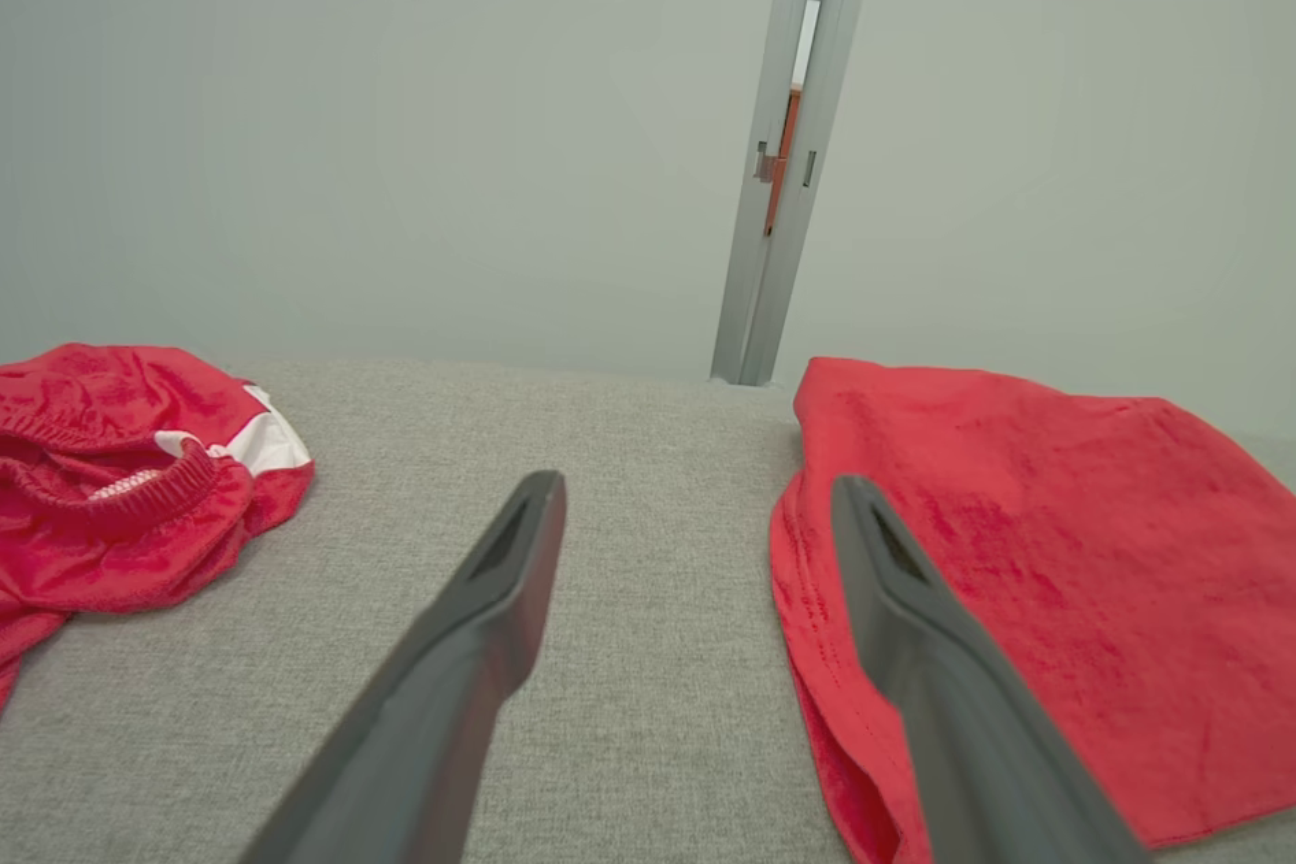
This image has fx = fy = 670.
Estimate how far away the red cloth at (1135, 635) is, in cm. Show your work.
Actual size ≈ 17.4 cm
Opposite edges: (1079, 397), (1184, 839)
Apparent size = √((1184 - 1079)² + (839 - 397)²) = 454 px
Distance = focal length · actual size / apparent size = 670 · 17.4 / 454 = 25.7 cm
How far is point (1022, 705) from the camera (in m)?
0.067
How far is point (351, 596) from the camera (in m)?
0.254
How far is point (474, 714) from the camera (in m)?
0.072
